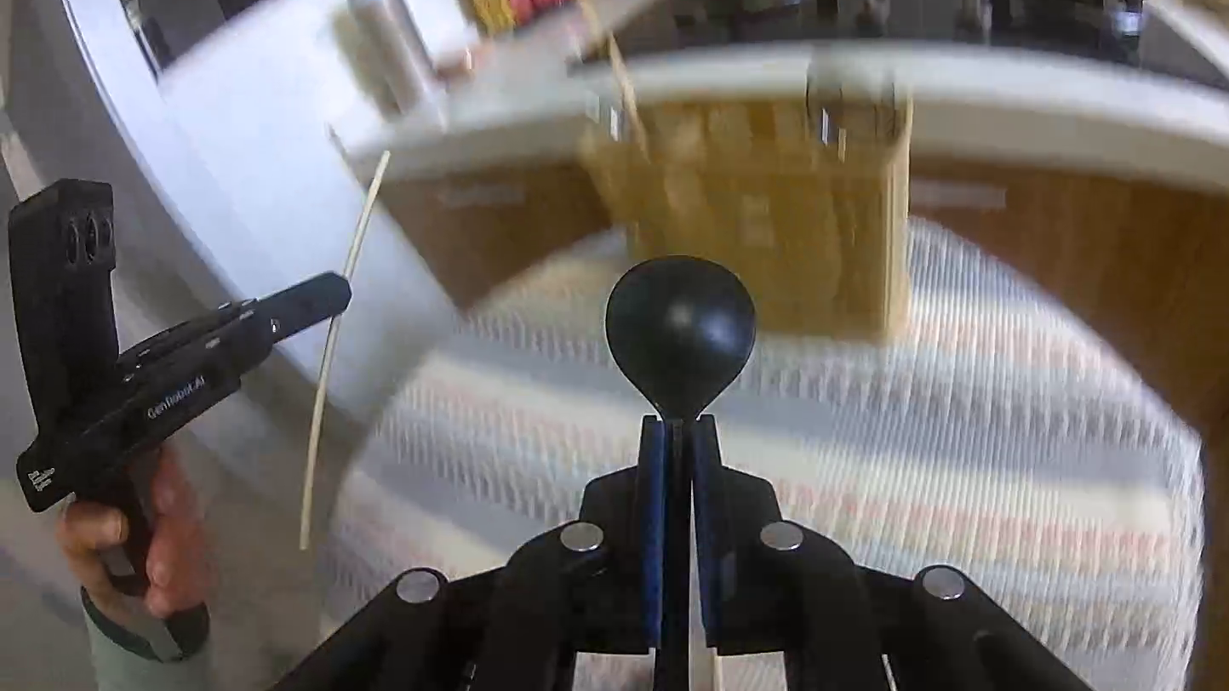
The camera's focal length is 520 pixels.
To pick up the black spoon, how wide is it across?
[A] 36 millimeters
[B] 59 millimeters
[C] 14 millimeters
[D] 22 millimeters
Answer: A
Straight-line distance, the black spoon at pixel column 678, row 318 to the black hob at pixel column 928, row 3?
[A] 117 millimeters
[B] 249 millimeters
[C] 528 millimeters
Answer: C
